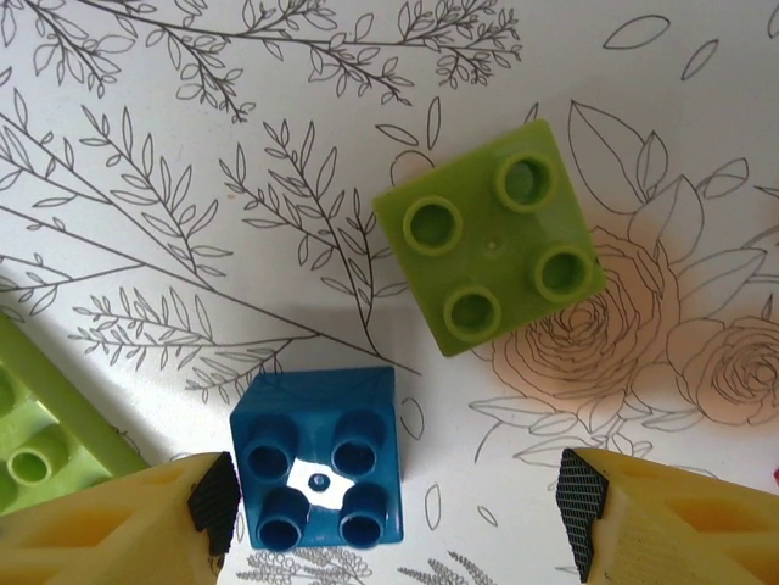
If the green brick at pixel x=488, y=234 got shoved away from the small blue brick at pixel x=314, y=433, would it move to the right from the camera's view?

yes

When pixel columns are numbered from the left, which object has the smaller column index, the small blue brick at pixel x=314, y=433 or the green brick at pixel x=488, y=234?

the small blue brick

